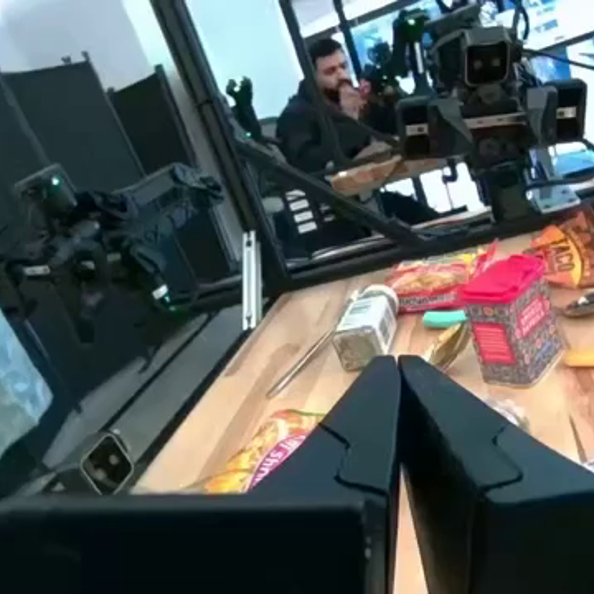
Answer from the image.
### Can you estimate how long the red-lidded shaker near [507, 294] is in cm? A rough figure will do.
Approx. 10 cm.

